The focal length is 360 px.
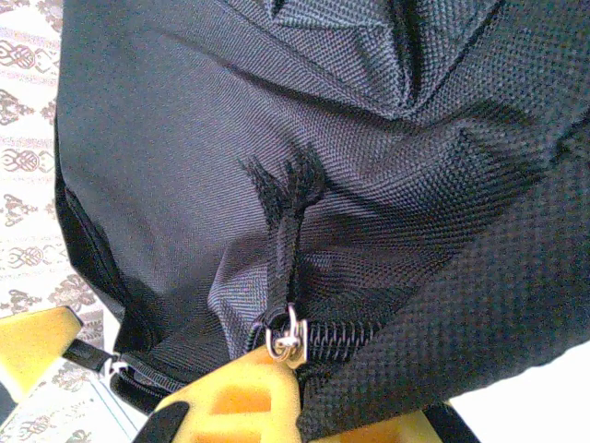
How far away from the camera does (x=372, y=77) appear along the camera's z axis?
120 mm

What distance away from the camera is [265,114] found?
16.0cm

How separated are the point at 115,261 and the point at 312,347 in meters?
0.192

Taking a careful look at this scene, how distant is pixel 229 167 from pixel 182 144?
4.1 centimetres

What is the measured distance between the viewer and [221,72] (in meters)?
0.179

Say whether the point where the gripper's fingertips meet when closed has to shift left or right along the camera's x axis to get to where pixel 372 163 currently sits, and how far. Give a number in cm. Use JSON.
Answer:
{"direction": "right", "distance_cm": 2.4}

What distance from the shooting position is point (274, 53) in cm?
15.2

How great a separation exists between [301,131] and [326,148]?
16 millimetres

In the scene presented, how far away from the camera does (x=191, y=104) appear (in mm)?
197

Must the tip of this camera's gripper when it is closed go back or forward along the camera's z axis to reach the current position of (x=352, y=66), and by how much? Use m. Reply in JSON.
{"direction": "forward", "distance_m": 0.032}

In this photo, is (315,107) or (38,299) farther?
(38,299)

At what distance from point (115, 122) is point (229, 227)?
11.9cm

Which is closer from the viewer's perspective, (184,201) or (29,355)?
(29,355)

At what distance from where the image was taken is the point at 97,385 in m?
0.598

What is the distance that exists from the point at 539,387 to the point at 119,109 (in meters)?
0.272

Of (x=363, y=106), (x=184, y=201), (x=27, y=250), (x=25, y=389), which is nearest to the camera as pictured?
(x=363, y=106)

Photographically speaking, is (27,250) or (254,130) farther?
(27,250)

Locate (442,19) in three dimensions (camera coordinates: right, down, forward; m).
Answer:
(0.042, -0.058, 0.102)

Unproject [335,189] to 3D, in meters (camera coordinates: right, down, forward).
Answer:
(0.014, -0.012, 0.132)

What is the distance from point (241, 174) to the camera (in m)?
0.176

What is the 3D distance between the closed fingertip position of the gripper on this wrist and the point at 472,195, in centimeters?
6.4

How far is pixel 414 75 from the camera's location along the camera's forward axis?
4.35 inches

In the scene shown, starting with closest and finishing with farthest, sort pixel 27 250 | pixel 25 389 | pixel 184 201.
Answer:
pixel 25 389 < pixel 184 201 < pixel 27 250

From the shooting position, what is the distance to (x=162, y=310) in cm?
20.1

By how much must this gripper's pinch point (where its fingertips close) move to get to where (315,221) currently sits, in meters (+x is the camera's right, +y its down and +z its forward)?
(0.006, -0.035, 0.046)

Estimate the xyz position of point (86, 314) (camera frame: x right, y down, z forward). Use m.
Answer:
(-0.355, 0.156, 0.599)

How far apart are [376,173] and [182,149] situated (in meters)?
0.128
